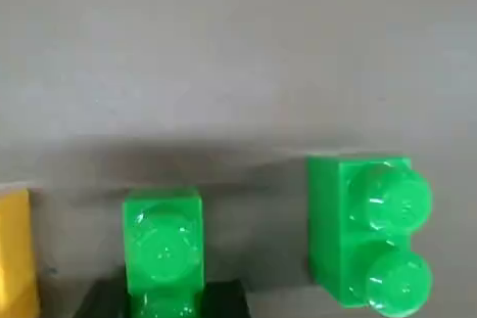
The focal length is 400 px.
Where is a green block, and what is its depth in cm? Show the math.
Location: (368, 202)
Endpoints: (369, 157), (369, 306)
Apparent size = 306 - 157 = 149 px
Physical size: about 5.9 cm
Depth = focal length * physical size / apparent size = 400 * 5.9 / 149 = 15.8 cm
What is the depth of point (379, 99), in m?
0.196
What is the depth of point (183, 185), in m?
0.192
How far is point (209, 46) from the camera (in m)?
0.187
